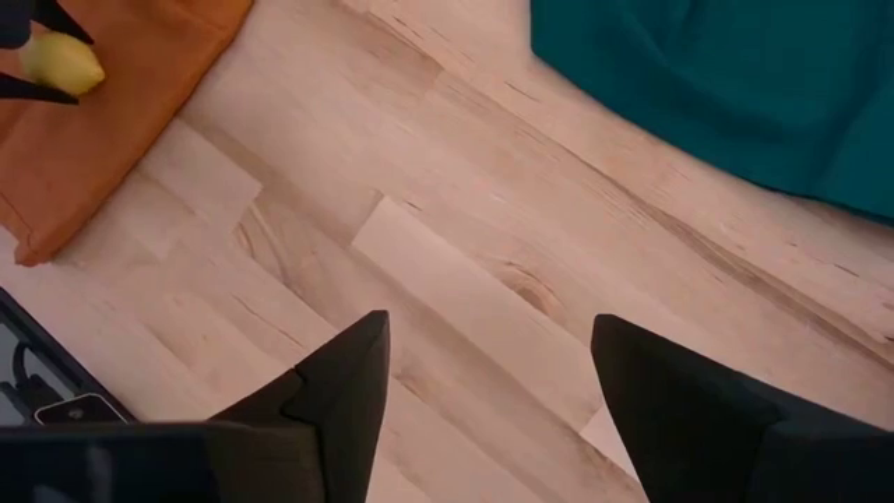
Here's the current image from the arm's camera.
Q1. Starting from the current fingertip position, how should the arm move in the gripper frame to reach the yellow lemon at (60,62) in centimeters?
A1. 28.9 cm to the left, 7.2 cm up, 25.8 cm forward

Q2. From the fingertips, how far forward (along the gripper axis) is the orange cloth at (73,147) in centimeters?
A2. 26.0 cm

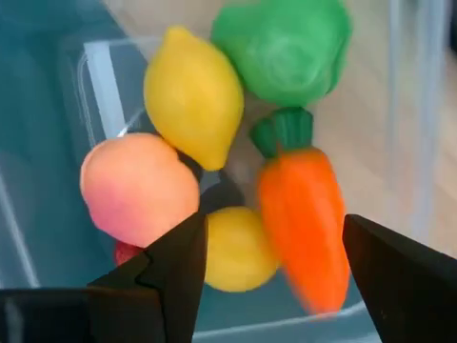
Q3. Starting from the current fingertip position, how should the arm move in the gripper frame to reach the yellow lemon at (193,93) in centimeters?
A3. 3.0 cm to the left, 4.2 cm up, 2.9 cm forward

Q4. From the fingertips, how far forward (along the gripper axis) is the carrot at (299,191) in centimeters?
A4. 2.8 cm

